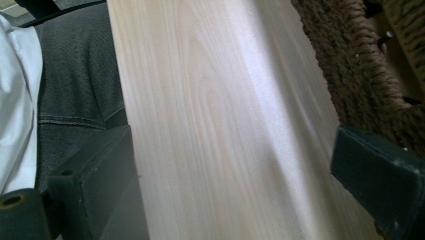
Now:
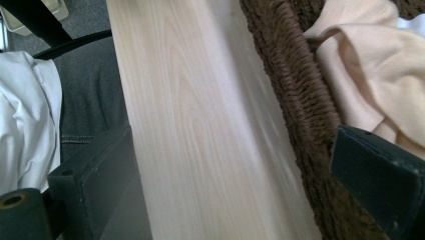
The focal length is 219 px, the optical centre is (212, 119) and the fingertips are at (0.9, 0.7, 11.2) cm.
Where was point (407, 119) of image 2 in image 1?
out of view
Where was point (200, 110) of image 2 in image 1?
[217, 79]
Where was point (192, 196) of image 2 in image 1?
[206, 191]
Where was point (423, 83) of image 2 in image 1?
out of view
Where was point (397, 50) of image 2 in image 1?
out of view
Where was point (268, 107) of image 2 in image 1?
[306, 76]
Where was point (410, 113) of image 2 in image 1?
out of view
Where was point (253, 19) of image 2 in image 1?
out of view
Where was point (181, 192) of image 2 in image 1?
[191, 185]
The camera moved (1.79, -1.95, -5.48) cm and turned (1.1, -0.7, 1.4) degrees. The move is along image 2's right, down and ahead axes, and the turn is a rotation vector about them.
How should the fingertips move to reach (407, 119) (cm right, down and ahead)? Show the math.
In image 1: out of view, so can't triangulate
Depth ≈ 16.6 cm
Right of the camera ≈ 15.0 cm
Down from the camera ≈ 0.0 cm
From the fingertips = (right, down, depth) - fingertips = (15.0, 0.0, 16.6) - (0.9, 0.7, 11.2) = (14.1, -0.7, 5.4) cm
Between the fingers? no
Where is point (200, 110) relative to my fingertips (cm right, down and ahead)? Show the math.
In image 1: (217, 79)
Lens distortion: small
Without the rotation = (217, 79) rotated by (-1.1, 0.7, -1.4) degrees = (219, 83)
Parallax in y = 83 - 110 = -27 px
Pixels from centre = 83 - 119 = -36 px
Depth = (focal length * move down - pixels from centre * move ahead) / parallax = (219 * (-1.95) - (-36) * (-5.48)) / (-27) = (-427.05 - 197.28) / (-27) = -624.33 / (-27) = 23.1 cm
Right of the camera = (x - centre x) * depth / focal length = (200 - 212) * 23.1 / 219 = -1.3 cm
Down from the camera = (y - centre y) * depth / focal length = (110 - 119) * 23.1 / 219 = -0.9 cm
From the fingertips = (right, down, depth) - fingertips = (-1.3, -0.9, 23.1) - (0.9, 0.7, 11.2) = (-2.2, -1.6, 11.9) cm
Between the fingers? no
